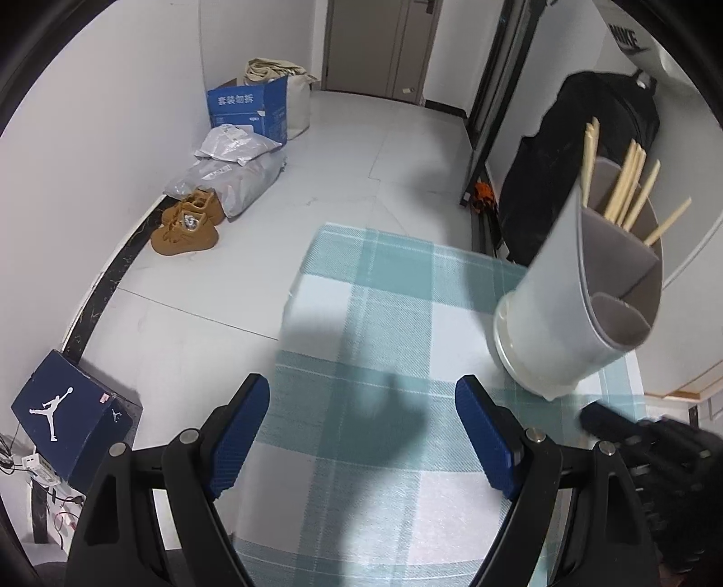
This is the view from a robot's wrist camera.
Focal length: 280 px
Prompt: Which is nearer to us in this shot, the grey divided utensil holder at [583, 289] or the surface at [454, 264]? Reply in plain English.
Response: I'd say the grey divided utensil holder at [583, 289].

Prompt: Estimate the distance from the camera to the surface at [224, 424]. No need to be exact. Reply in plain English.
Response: 0.07m or so.

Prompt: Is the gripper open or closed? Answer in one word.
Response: Open

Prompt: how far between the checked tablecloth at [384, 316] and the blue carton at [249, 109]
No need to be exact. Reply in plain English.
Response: approx 1.13m

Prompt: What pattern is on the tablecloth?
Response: The tablecloth has a teal and white checked pattern.

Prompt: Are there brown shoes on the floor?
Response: Yes, a pair of brown shoes is on the floor by the wall.

